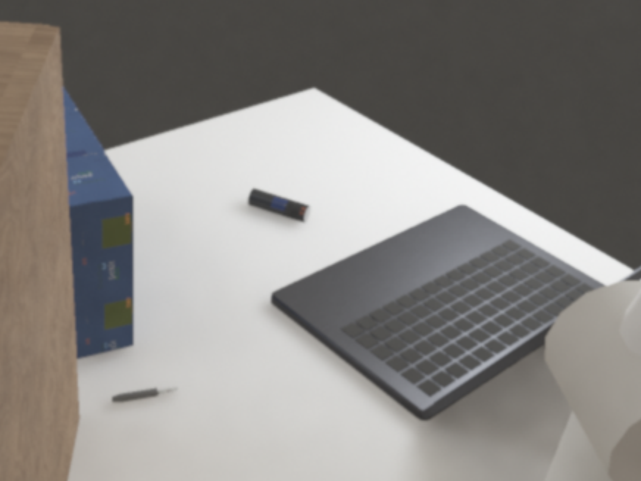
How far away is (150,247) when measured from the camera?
0.951 metres

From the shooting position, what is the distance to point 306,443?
0.751 metres

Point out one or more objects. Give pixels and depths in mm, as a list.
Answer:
- battery [280,205]: 1018 mm
- laptop [438,306]: 905 mm

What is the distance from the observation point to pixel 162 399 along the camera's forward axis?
0.771 metres

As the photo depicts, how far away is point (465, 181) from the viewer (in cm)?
114.3

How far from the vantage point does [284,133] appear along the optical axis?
1196 mm

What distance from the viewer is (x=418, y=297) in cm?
91.3

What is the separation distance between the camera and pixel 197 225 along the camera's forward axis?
995 millimetres

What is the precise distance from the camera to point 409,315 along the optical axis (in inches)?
34.96
